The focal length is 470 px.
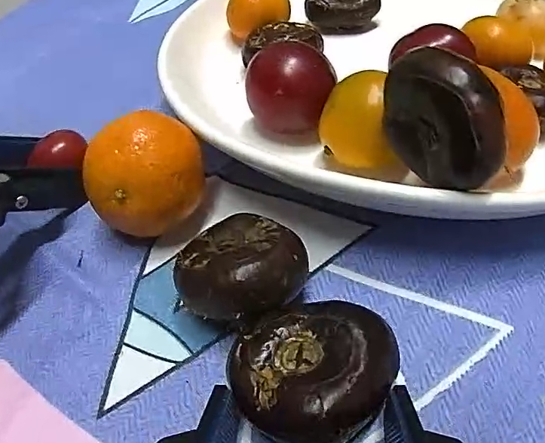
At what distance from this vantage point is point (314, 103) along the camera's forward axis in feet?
0.570

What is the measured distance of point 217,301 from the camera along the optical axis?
13.0cm

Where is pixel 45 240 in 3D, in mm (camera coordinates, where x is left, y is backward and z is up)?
(99, -186, -6)

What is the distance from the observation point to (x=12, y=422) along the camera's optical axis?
13.0cm

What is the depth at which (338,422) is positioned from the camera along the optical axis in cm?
10.5

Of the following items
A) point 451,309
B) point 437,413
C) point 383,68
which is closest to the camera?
point 437,413

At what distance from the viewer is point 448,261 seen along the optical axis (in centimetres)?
15.2

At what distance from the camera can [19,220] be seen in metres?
0.198

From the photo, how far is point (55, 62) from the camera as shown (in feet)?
1.050

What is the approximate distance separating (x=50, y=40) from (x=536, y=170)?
387 millimetres

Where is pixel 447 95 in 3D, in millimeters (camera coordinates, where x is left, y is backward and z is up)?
(-46, -116, 35)

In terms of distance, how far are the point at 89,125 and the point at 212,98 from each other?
7.9cm

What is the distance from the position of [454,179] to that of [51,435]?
14.7cm

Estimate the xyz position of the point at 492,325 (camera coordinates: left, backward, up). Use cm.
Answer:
(-7.0, -13.3, -3.2)

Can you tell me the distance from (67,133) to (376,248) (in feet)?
0.462

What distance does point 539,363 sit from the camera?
12.1cm

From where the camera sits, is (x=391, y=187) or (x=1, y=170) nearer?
(x=391, y=187)

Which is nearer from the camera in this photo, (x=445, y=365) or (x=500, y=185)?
(x=445, y=365)

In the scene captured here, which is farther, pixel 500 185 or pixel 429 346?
pixel 500 185

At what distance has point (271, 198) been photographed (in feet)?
0.601

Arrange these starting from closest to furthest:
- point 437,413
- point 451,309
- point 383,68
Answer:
point 437,413 < point 451,309 < point 383,68

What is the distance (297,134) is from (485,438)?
0.432ft

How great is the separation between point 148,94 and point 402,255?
6.78 inches
